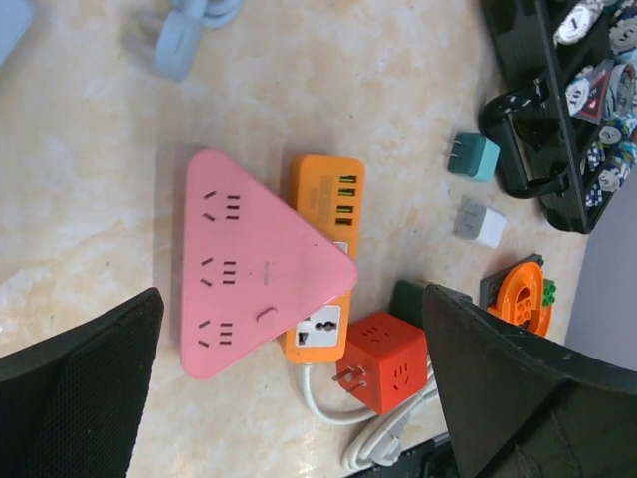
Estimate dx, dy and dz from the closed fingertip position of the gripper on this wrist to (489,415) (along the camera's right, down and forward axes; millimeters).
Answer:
(48, 21, -48)

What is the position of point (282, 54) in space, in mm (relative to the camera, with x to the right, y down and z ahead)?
(-26, -132, 306)

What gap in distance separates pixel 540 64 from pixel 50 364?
0.467 meters

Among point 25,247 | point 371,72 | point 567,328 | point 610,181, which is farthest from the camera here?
point 567,328

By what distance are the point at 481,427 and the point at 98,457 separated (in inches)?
3.54

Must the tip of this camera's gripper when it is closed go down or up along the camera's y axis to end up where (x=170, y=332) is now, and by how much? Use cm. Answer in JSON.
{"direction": "down", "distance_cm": 4.6}

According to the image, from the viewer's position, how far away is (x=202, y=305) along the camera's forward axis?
272mm

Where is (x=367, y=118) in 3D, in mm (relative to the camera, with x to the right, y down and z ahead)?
(41, -102, 367)

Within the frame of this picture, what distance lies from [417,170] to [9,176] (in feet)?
1.081

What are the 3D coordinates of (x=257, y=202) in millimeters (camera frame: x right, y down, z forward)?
(-38, -23, 267)

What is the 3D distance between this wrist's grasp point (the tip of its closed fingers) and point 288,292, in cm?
13.7

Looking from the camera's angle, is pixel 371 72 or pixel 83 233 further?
pixel 371 72

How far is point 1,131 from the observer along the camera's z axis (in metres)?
0.215

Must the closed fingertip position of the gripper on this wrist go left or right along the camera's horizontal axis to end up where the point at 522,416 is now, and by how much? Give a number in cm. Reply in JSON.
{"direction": "right", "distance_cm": 4.9}

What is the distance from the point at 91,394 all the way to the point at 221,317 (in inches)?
7.35

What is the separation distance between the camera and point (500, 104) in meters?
0.438

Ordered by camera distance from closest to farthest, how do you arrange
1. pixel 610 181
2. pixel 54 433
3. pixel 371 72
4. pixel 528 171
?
1. pixel 54 433
2. pixel 371 72
3. pixel 528 171
4. pixel 610 181

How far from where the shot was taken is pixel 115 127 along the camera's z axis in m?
0.249

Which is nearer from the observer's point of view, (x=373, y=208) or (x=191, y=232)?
(x=191, y=232)

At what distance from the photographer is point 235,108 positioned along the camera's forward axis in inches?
11.50

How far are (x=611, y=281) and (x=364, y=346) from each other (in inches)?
22.24

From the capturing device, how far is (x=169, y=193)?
27.6 centimetres

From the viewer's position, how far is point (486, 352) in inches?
4.00

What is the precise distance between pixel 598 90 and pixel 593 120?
0.036m

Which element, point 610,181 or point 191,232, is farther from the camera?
point 610,181

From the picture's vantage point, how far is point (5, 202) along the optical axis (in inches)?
8.73

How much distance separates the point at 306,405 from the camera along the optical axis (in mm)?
394
